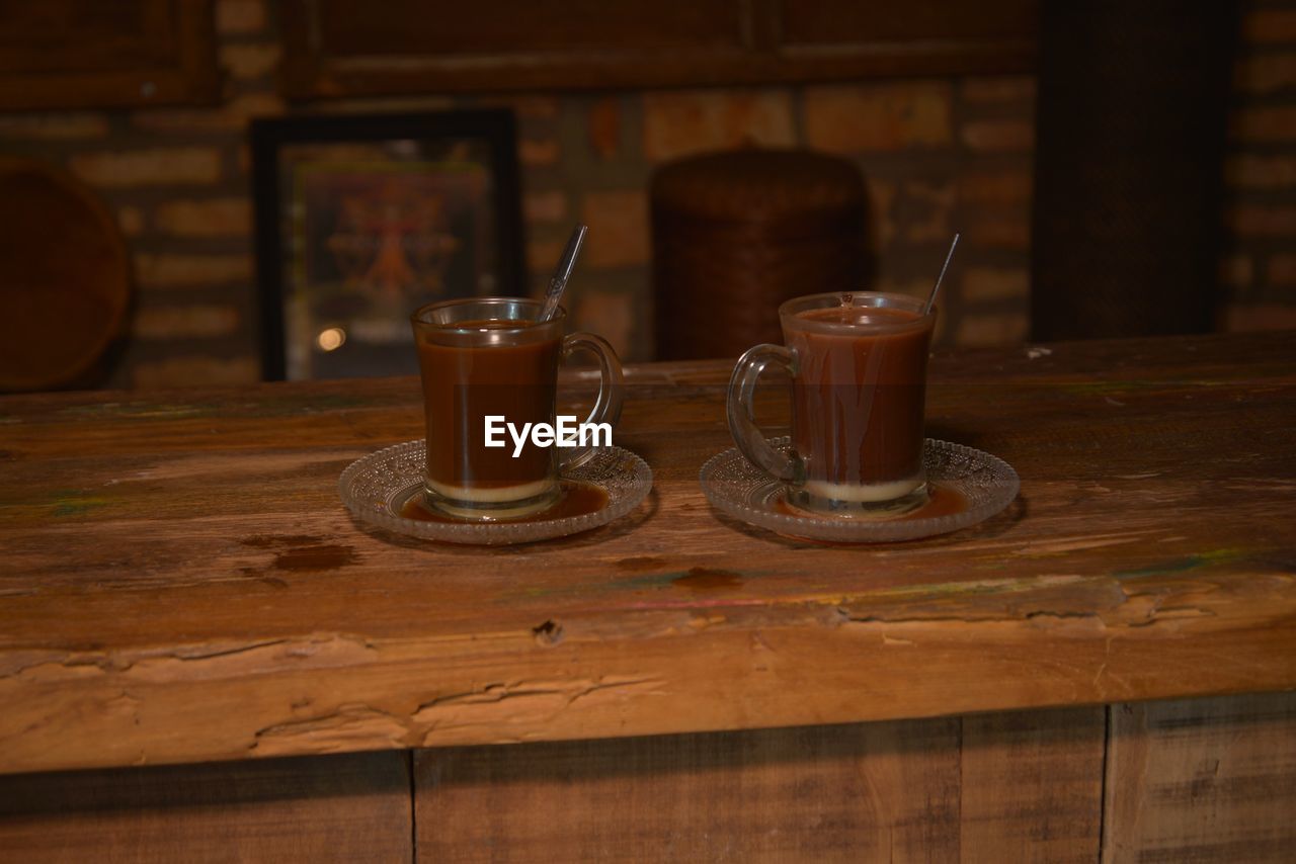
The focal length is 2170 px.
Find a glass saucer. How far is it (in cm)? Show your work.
Position in the image: (405, 482)
Opposite edges: (342, 498), (646, 495)
Span in the image = √((646 − 342)² + (498 − 495)²) = 304 px
Real span ≈ 13.5 cm
Depth = focal length × real span / span in the image = 2170 × 13.5 / 304 = 96.4 cm
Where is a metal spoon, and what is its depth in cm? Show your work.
Position in the image: (561, 273)
Opposite edges: (542, 320), (582, 226)
Span in the image = √((582 − 542)² + (320 − 226)²) = 102 px
Real span ≈ 4.5 cm
Depth = focal length × real span / span in the image = 2170 × 4.5 / 102 = 95.7 cm
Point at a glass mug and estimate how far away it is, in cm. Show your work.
Position in the image: (843, 405)
Opposite edges: (838, 516), (849, 295)
Span in the image = √((849 − 838)² + (516 − 295)²) = 221 px
Real span ≈ 9.4 cm
Depth = focal length × real span / span in the image = 2170 × 9.4 / 221 = 92.3 cm
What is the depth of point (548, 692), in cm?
85.0
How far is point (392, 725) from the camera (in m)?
0.85
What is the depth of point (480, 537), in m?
0.91
